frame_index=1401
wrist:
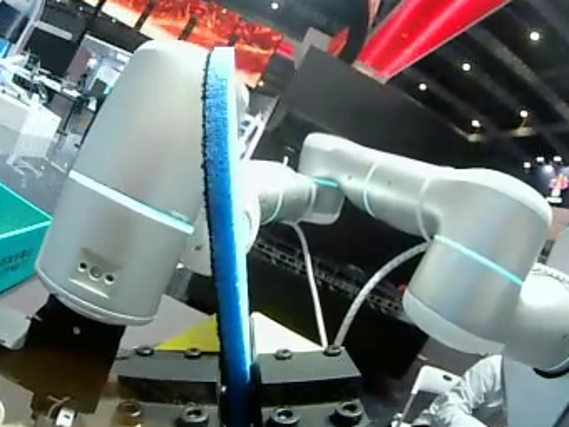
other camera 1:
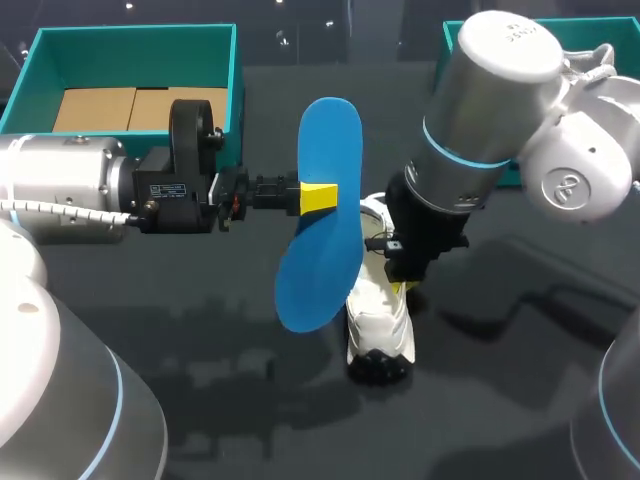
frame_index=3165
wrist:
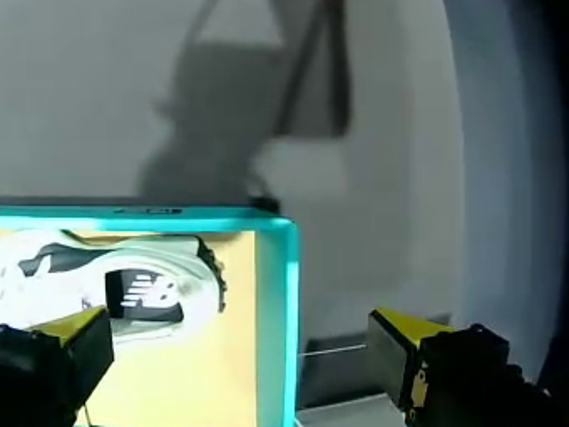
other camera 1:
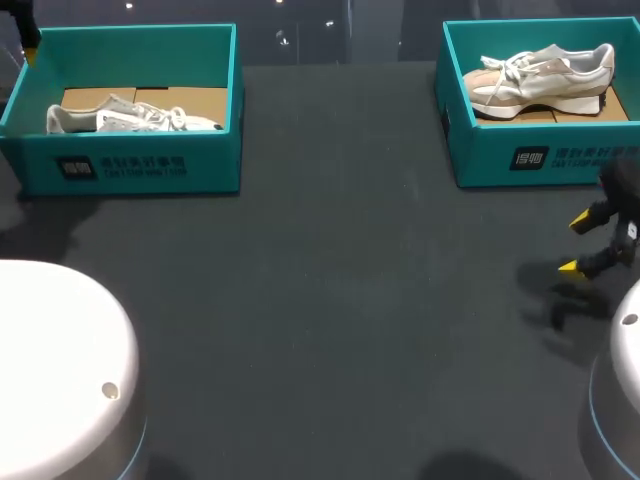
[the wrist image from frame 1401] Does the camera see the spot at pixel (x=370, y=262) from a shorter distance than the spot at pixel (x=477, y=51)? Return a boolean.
True
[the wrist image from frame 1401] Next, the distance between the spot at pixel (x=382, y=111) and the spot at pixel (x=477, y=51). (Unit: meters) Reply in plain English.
Close to 3.67 meters.
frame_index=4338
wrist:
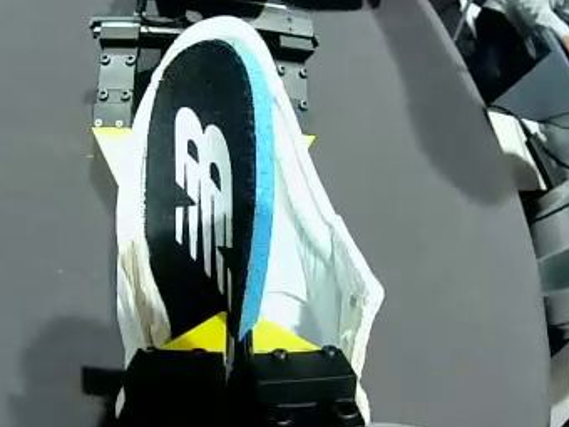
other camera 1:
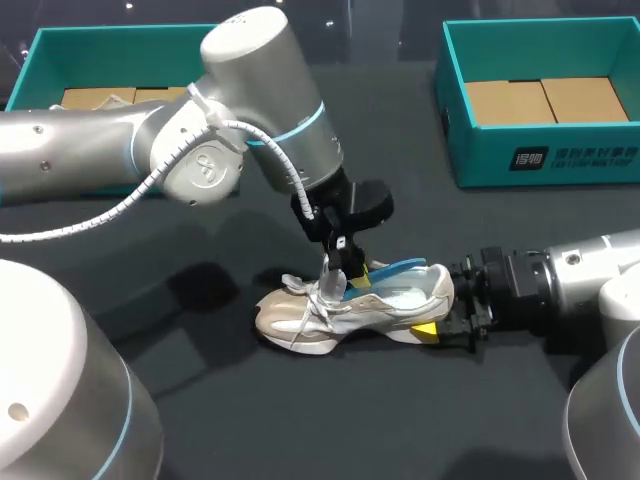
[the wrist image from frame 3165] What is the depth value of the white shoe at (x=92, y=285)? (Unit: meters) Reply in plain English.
I'd estimate 0.25 meters.
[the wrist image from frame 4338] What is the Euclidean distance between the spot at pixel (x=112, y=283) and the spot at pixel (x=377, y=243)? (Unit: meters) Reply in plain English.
Just about 0.18 meters.
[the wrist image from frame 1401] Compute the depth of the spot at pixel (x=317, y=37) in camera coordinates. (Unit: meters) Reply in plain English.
Its depth is about 5.65 meters.
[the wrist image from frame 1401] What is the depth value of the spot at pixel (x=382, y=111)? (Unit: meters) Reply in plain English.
I'd estimate 2.31 meters.
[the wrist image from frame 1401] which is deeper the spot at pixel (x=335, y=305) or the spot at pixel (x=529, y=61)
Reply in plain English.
The spot at pixel (x=529, y=61).
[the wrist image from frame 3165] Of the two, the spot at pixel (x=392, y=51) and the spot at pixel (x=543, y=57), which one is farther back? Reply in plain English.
The spot at pixel (x=543, y=57) sits farther back.
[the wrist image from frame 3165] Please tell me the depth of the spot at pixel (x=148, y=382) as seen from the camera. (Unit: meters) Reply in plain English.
0.35 meters from the camera.
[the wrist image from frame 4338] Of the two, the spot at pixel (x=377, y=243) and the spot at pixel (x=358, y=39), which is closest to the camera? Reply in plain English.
Closer: the spot at pixel (x=377, y=243)
